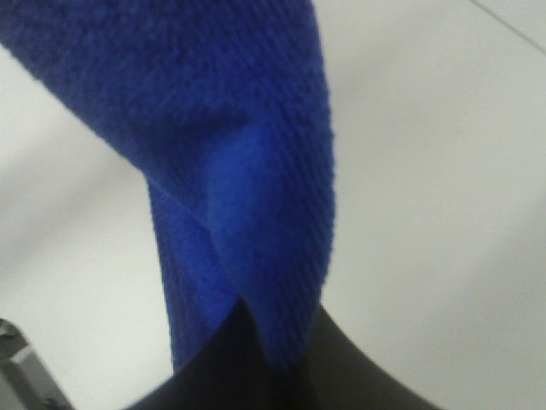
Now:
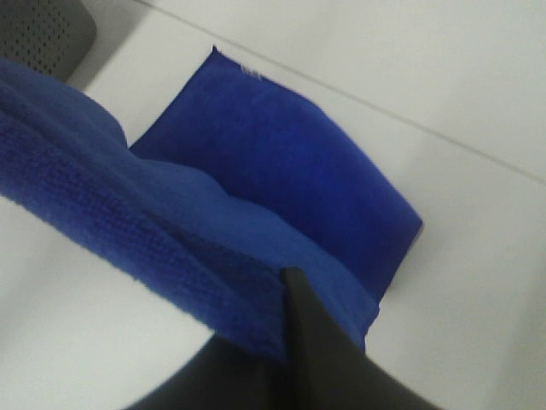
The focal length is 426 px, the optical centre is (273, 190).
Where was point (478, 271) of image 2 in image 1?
out of view
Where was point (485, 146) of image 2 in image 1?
out of view
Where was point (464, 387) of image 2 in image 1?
out of view
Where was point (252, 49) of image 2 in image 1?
out of view
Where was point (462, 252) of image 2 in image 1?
out of view
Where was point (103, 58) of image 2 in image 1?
out of view
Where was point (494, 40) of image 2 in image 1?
out of view
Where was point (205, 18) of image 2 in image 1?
out of view
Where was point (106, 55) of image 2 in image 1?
out of view
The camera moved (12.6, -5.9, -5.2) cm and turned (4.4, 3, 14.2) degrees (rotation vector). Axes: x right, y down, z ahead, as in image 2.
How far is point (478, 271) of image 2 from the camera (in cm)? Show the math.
In image 1: out of view, so can't triangulate
Estimated depth ≈ 44.1 cm
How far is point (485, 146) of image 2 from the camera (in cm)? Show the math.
In image 1: out of view, so can't triangulate
Estimated depth ≈ 47.8 cm
